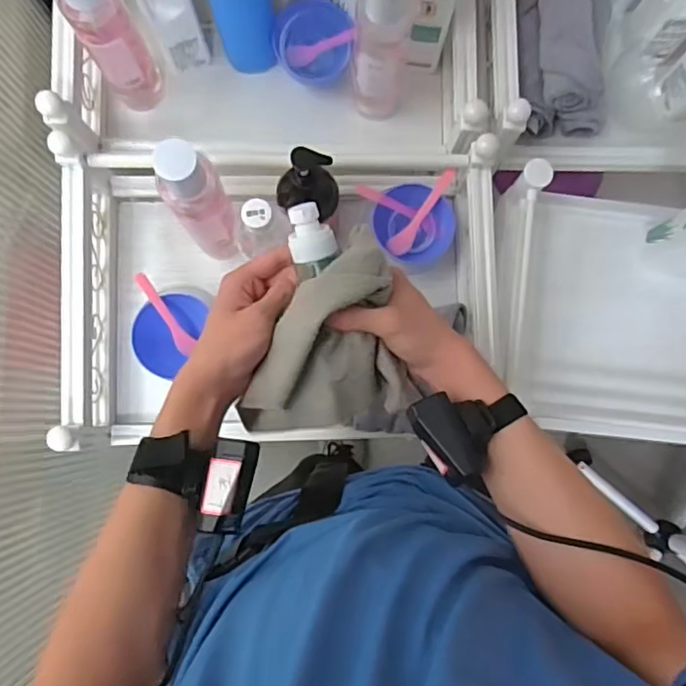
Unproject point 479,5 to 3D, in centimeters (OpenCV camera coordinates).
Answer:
(18.0, -43.9, 77.8)

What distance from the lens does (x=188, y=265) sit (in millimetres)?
782

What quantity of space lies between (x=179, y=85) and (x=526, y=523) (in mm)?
679

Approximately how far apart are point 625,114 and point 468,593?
68.0 cm

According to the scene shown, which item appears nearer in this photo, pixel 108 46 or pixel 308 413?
pixel 308 413

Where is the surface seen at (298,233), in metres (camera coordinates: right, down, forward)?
(-0.034, -0.083, 0.451)

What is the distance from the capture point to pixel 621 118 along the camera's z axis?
2.501 ft

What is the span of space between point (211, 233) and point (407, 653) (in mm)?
500

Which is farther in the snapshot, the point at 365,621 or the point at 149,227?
the point at 149,227

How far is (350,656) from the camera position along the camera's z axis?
0.28 m

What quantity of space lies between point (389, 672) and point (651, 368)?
62.1cm

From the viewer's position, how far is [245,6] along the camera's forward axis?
2.305 ft

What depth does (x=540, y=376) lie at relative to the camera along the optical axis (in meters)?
0.74

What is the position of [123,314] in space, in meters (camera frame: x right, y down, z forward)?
(-0.279, -0.035, 0.755)

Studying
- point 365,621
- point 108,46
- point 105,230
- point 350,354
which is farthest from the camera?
point 105,230

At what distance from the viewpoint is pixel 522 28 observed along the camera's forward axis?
74.8 cm

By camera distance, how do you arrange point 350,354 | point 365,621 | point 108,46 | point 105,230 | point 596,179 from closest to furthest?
point 365,621, point 350,354, point 108,46, point 105,230, point 596,179

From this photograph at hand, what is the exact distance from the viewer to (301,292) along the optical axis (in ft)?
1.46

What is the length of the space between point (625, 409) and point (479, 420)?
393 millimetres

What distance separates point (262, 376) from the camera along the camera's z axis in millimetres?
476

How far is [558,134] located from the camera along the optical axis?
764mm

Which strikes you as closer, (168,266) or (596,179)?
(168,266)

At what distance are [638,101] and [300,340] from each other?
0.60m
